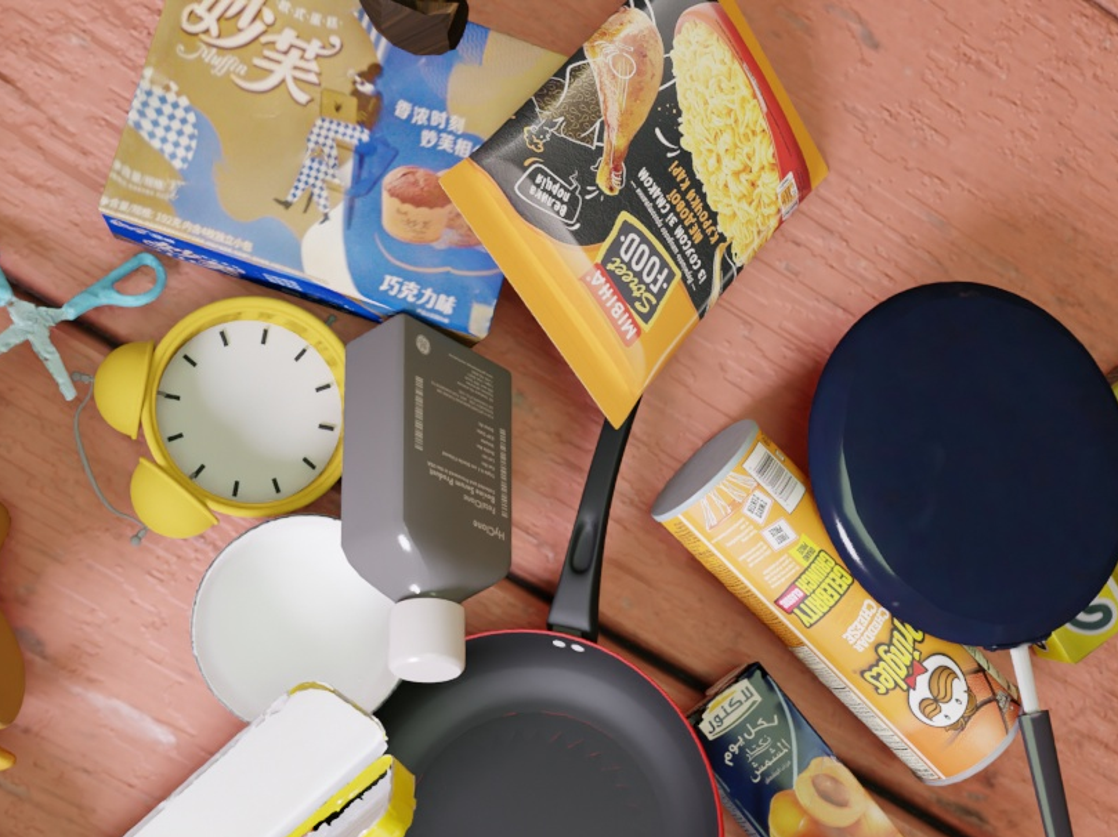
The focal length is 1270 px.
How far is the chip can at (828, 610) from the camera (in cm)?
69.7
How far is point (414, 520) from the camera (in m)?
0.61
